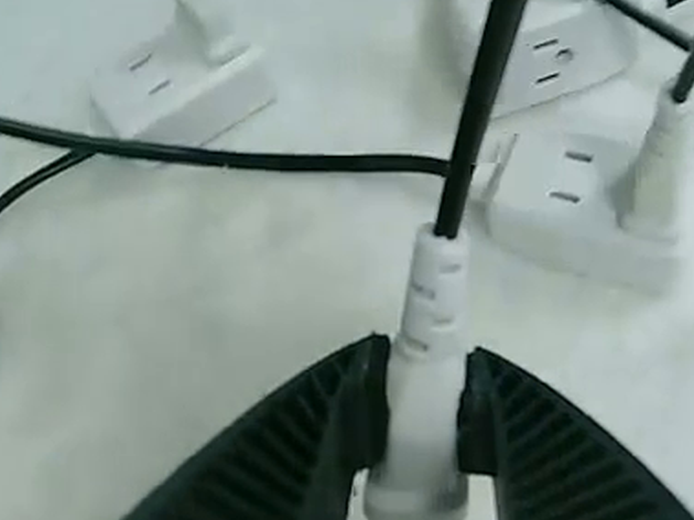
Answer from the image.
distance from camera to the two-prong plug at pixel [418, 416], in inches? roughly 4.9 in
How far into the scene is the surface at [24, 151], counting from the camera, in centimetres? roughly 26.4 cm
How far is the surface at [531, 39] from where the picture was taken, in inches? roughly 8.1 in
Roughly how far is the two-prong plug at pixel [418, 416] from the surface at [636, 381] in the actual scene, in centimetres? roughly 8.3 cm
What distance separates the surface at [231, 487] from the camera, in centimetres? roughly 9.9 cm
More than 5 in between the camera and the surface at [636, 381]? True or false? true
